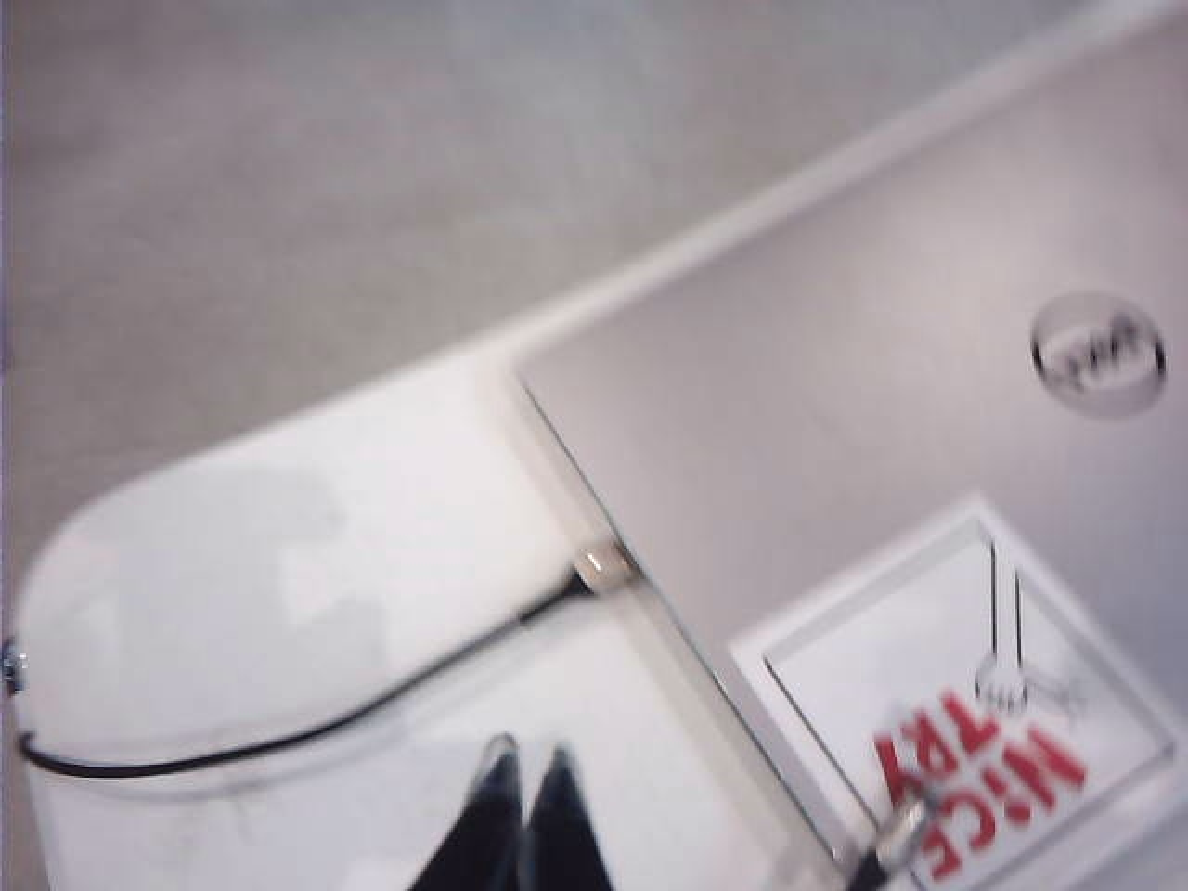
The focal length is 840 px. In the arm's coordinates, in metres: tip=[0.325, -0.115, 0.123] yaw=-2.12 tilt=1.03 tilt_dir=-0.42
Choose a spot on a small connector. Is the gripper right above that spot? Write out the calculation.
Small connector: pixel (598, 567)
Where the gripper would land: (696, 869)
Gap right in the image ≈ -0.028 m
Gap up in the image ≈ 0.085 m
Image right, in the arm's axes = (cos(yaw), sin(yaw)) = (cos(-2.12), sin(-2.12)) = (-0.522, -0.853)
Image up, in the arm's axes = (-sin(yaw), cos(yaw)) = (0.853, -0.522)
Move = gap right · image right + gap up · image up = -0.028 · (-0.522, -0.853) + 0.085 · (0.853, -0.522) = (0.087, -0.020) m
Goal = tip + move = (0.325, -0.115) + (0.087, -0.020) = (0.412, -0.135) m
Distance to move = √(0.087² + (-0.020)²) = 0.089 m
Lined up (within 0.02 m)? 0.089 ≥ 0.02, so no
